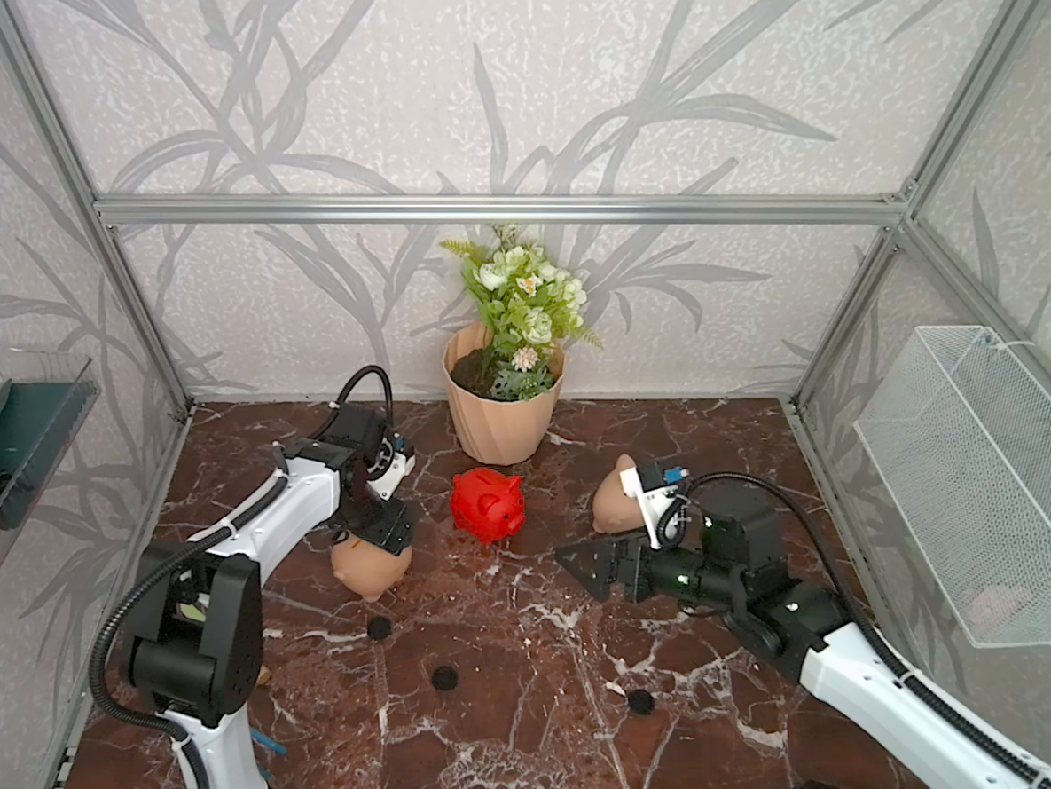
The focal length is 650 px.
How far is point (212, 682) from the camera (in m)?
0.501
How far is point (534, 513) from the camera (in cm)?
107.3
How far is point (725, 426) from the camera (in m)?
1.195
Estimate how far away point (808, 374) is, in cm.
121.3
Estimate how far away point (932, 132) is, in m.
0.893
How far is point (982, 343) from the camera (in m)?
0.807
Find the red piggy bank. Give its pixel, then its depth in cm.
(486, 505), 95.6 cm
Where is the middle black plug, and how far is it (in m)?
(444, 678), 0.899 m
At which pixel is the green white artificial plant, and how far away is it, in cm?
(522, 303), 93.2 cm
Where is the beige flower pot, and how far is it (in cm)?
(504, 402), 97.7 cm
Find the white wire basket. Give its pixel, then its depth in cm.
(1018, 510), 64.7 cm
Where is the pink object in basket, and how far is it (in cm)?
(987, 610), 72.6 cm
